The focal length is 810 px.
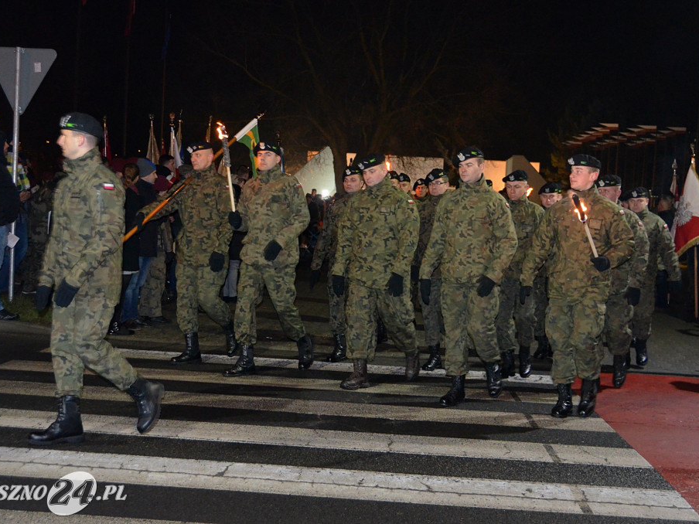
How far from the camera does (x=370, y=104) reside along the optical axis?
105 feet

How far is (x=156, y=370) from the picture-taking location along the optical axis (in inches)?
318

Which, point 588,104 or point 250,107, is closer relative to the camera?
point 250,107

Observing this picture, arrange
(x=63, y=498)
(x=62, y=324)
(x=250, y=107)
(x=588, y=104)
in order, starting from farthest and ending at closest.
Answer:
(x=588, y=104), (x=250, y=107), (x=62, y=324), (x=63, y=498)

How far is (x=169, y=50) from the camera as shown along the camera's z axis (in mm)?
32129

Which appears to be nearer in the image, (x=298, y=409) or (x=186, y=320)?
(x=298, y=409)

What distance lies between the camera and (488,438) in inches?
242

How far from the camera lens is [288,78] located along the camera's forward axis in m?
31.8

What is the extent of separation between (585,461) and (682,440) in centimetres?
123

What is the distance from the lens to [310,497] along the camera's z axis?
473 centimetres

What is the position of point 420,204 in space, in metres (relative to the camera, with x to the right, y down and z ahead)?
(0.91, -0.74, 10.43)

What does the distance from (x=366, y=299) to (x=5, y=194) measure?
16.7ft

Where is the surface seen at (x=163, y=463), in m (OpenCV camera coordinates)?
(-1.19, 1.29, 5.19)

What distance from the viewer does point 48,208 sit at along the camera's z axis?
1279cm

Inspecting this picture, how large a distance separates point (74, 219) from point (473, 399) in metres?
3.89

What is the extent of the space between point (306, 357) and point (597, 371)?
302 cm

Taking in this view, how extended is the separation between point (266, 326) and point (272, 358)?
2.34m

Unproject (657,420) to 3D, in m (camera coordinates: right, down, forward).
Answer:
(2.68, 1.38, 7.02)

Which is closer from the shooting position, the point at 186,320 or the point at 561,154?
the point at 186,320

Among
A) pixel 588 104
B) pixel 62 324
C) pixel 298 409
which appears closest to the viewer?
pixel 62 324

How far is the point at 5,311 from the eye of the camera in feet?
33.2

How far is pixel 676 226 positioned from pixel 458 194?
7937 millimetres

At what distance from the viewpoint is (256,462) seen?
5.30 metres
